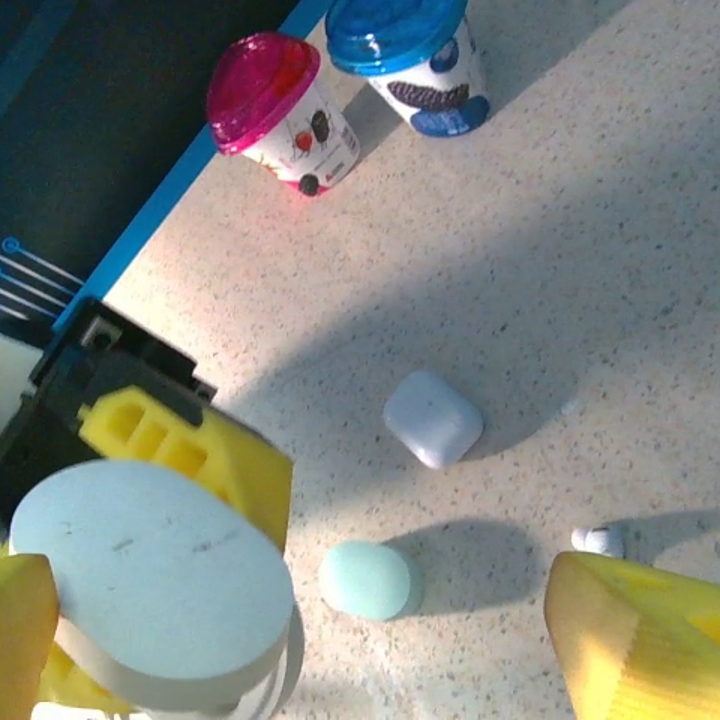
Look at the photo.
Quick one: tapping the blue-lidded cup at (411, 45) to move it farther from the pink-lidded cup at (270, 113). right or left side, as seen in the image?
Answer:
left
Does nudging the pink-lidded cup at (270, 113) toward the left edge of the picture mean closing in on the blue-lidded cup at (411, 45) sideways?
Answer:
no
